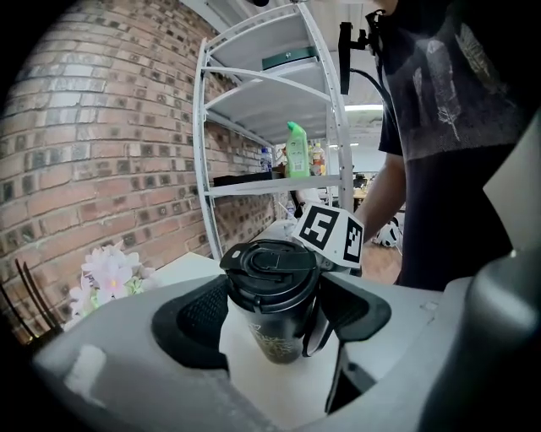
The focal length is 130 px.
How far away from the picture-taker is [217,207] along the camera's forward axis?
2.227ft

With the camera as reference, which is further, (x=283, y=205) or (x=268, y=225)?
(x=283, y=205)

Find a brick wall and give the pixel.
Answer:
(84, 168)

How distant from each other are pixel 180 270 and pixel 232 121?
814 millimetres

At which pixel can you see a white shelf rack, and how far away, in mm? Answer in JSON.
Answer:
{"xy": [271, 126], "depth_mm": 791}

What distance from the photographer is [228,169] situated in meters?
0.753

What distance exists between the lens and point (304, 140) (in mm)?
437

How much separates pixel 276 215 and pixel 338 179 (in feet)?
3.706

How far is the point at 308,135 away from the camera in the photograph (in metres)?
0.974

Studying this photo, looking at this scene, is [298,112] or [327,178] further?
[298,112]

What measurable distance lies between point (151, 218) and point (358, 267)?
23.75 inches

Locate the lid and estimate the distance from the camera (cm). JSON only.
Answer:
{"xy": [271, 263], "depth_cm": 10.9}

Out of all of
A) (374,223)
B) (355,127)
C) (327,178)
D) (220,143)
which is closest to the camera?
(374,223)

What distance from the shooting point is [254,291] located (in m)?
0.094

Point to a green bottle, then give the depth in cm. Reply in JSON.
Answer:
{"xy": [296, 151], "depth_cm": 45.2}

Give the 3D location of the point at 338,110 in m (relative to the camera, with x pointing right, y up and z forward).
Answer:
(0.183, 0.281, 0.268)

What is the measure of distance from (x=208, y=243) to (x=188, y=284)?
612mm

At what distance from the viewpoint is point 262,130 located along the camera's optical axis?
86.1 centimetres

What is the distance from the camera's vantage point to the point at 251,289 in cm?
9.5

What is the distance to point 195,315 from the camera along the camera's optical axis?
0.200 ft

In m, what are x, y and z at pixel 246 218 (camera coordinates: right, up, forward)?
(-0.184, -0.038, 0.937)
